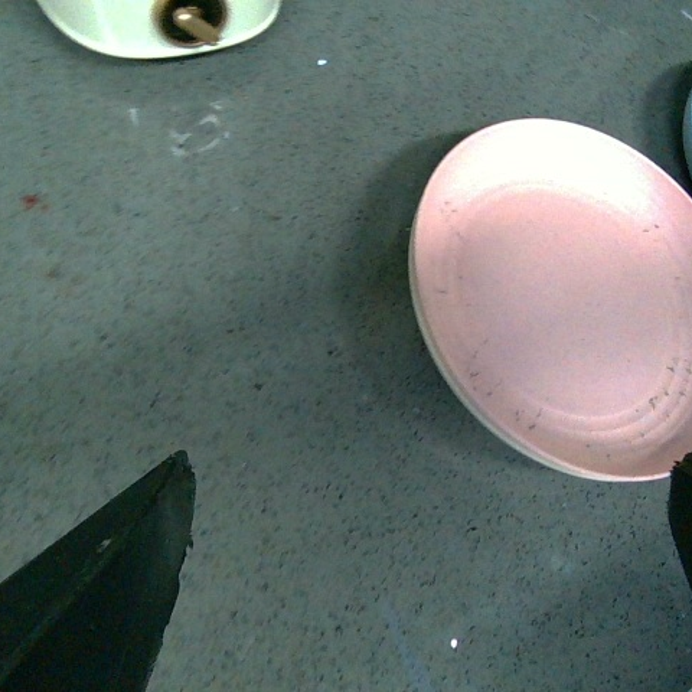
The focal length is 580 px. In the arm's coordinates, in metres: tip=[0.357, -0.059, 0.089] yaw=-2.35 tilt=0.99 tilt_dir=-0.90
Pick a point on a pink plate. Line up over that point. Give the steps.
Pink plate: pixel (581, 299)
Spot straight below the gripper: (316, 571)
Gap right in the image ~ 0.147 m
Gap up in the image ~ 0.154 m
Image right, in the arm's axes = (cos(yaw), sin(yaw)) = (cos(-2.35), sin(-2.35)) = (-0.703, -0.711)
Image up, in the arm's axes = (-sin(yaw), cos(yaw)) = (0.711, -0.703)
Move = gap right * image right + gap up * image up = 0.147 * (-0.703, -0.711) + 0.154 * (0.711, -0.703) = (0.006, -0.213) m
Goal = tip + move = (0.357, -0.059) + (0.006, -0.213) = (0.363, -0.272) m
Length of the move = sqrt(0.006**2 + (-0.213)**2) = 0.213 m
Lined up already (within 0.02 m)? 0.213 >= 0.02, so no
